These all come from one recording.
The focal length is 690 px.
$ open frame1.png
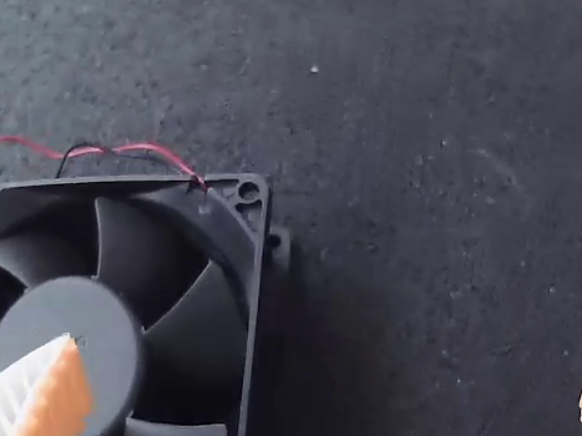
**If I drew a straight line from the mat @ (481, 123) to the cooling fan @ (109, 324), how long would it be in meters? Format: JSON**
{"estimate_m": 0.119}

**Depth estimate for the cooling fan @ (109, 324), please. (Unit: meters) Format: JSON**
{"estimate_m": 0.146}

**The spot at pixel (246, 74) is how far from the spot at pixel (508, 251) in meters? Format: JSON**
{"estimate_m": 0.100}

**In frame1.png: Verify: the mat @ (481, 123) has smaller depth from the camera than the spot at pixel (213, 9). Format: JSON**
{"estimate": true}

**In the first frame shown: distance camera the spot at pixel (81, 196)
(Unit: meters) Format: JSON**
{"estimate_m": 0.167}

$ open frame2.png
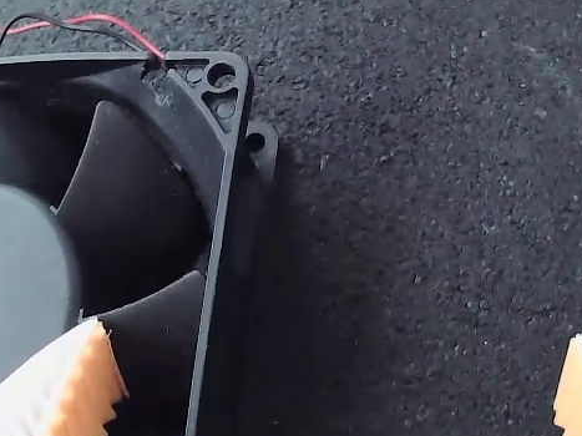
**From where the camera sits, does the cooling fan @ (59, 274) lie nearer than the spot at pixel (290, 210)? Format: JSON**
{"estimate": true}

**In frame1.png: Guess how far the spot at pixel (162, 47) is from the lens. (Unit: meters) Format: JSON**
{"estimate_m": 0.232}

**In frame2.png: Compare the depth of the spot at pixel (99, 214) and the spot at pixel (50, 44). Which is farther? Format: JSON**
{"estimate": "spot at pixel (50, 44)"}

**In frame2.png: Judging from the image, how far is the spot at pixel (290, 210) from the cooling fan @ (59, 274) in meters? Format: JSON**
{"estimate_m": 0.051}

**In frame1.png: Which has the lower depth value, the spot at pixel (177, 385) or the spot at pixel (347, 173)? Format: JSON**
{"estimate": "spot at pixel (177, 385)"}

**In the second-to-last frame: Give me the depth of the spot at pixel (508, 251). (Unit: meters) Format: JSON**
{"estimate_m": 0.174}

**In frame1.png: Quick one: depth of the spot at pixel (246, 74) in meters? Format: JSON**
{"estimate_m": 0.218}

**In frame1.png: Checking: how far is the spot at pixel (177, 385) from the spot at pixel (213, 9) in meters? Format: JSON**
{"estimate_m": 0.147}

